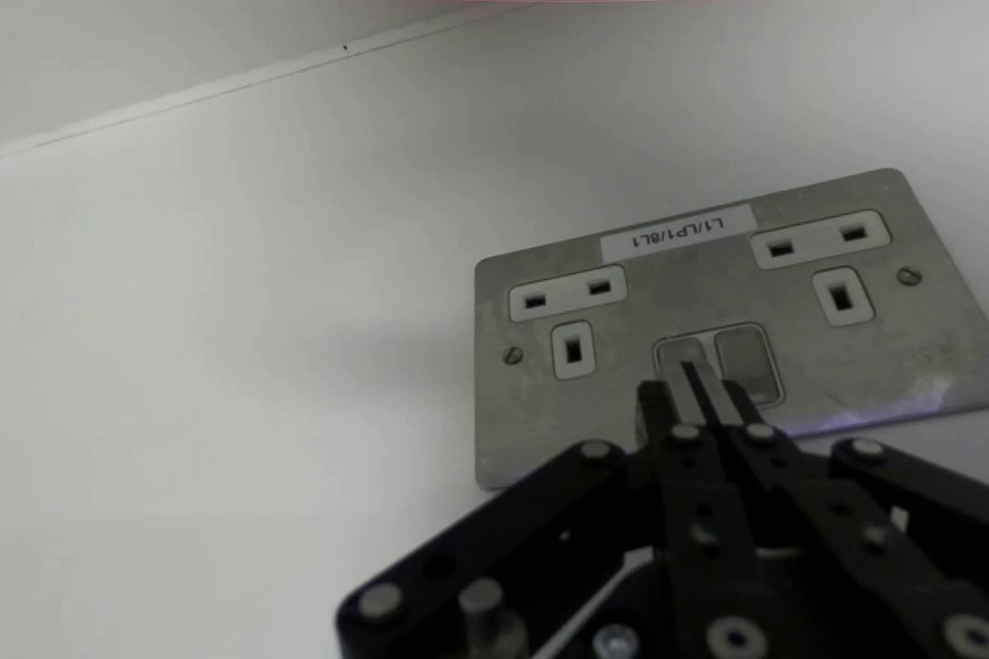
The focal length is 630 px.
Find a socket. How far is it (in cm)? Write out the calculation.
Location: (710, 297)
Edge pixels: (474, 365), (967, 283)
Size in pixels = √((967 - 474)² + (365 - 283)²) = 500 px
Actual size ≈ 14.6 cm
Distance = focal length · actual size / size in pixels = 630 · 14.6 / 500 = 18.4 cm
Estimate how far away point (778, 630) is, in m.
0.071
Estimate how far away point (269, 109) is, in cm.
31.5
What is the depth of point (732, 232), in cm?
20.5
